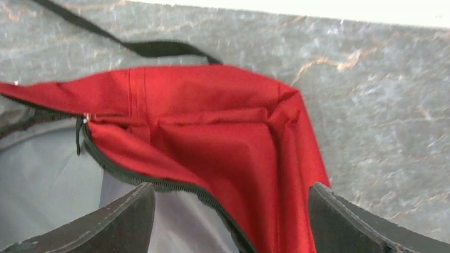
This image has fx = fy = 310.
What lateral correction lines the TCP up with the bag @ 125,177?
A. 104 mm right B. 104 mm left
B
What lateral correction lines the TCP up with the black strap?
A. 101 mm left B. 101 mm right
A
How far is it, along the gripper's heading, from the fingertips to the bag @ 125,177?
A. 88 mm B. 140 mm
A
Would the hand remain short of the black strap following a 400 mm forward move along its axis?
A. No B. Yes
A
